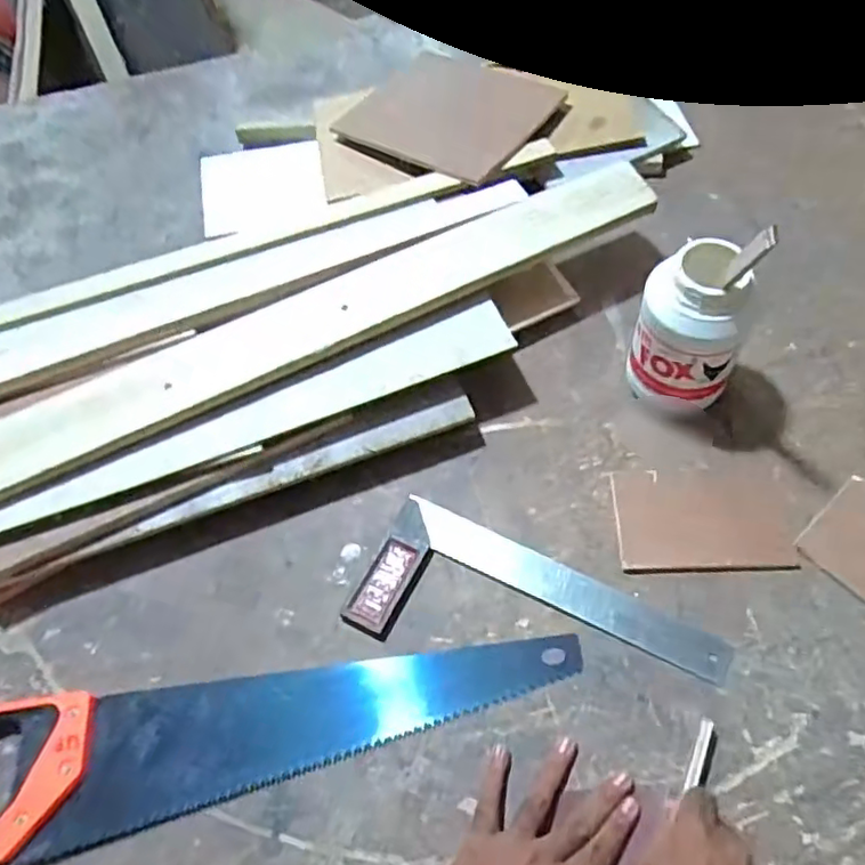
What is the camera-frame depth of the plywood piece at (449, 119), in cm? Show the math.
Edges: (331, 130), (565, 92)
Actual size across the view: about 29.2 cm
Size in the image = sqrt((565 - 331)^2 + (130 - 92)^2) = 237 px
Focal length: about 690 px
Distance = focal length * actual size / size in the image = 690 * 29.2 / 237 = 85.0 cm
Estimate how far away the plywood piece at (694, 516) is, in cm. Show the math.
Edges: (615, 521), (789, 516)
Actual size across the view: about 15.6 cm
Size in the image = sqrt((789 - 615)^2 + (521 - 516)^2) = 174 px
Distance = focal length * actual size / size in the image = 690 * 15.6 / 174 = 61.9 cm
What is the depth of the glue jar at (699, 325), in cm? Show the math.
Edges: (714, 238), (669, 411)
Actual size across the view: about 16.2 cm
Size in the image = sqrt((714 - 669)^2 + (411 - 238)^2) = 179 px
Distance = focal length * actual size / size in the image = 690 * 16.2 / 179 = 62.4 cm
